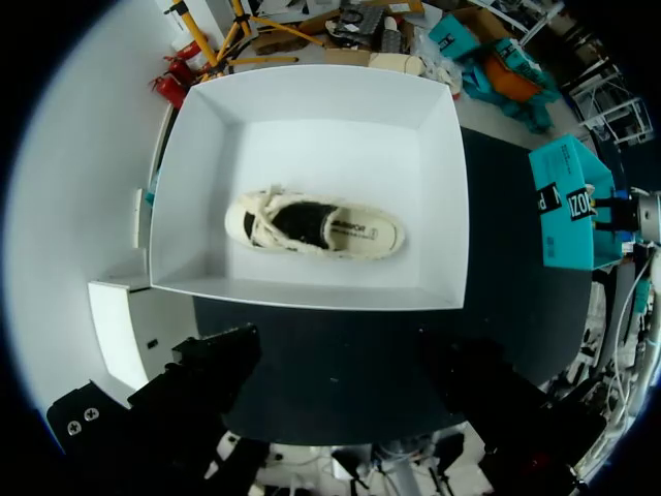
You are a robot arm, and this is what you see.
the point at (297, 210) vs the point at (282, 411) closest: The point at (297, 210).
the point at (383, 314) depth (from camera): 34.6 cm.
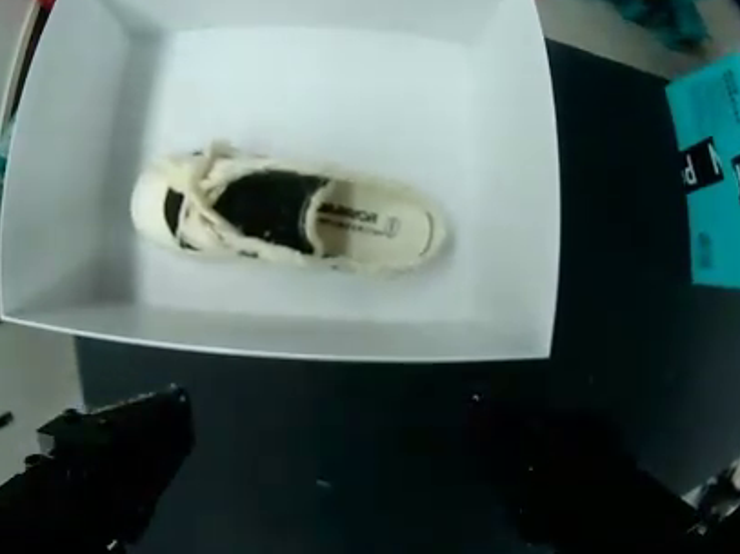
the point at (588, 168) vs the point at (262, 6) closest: The point at (262, 6).
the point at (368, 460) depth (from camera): 35.5 cm.
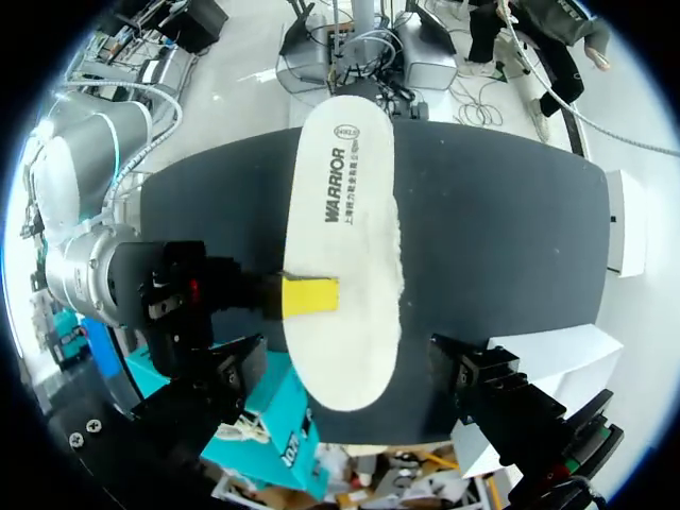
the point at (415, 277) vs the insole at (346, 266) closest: The insole at (346, 266).
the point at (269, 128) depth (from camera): 102.5 cm.
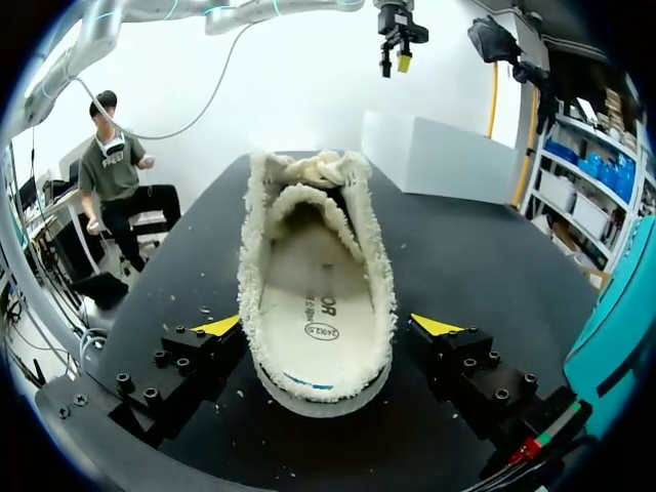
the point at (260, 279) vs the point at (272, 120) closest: The point at (260, 279).
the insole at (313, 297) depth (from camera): 11.8 cm.
